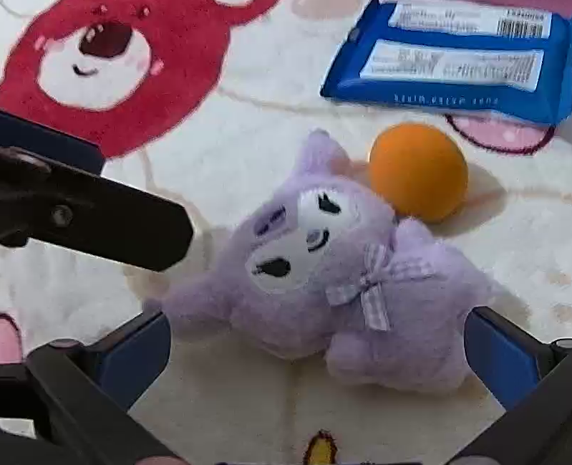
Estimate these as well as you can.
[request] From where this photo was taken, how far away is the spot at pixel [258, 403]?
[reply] Roughly 19.7cm.
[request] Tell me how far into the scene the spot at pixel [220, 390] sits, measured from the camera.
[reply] Depth: 20.3cm.
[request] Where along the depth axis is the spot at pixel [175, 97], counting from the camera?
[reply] Looks like 31.1cm.
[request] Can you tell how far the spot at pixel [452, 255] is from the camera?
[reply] Looks like 18.2cm.
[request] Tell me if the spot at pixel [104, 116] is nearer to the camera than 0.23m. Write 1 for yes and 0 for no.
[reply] 0
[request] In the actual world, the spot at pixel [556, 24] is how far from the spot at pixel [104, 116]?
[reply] About 27.3cm, straight-line.
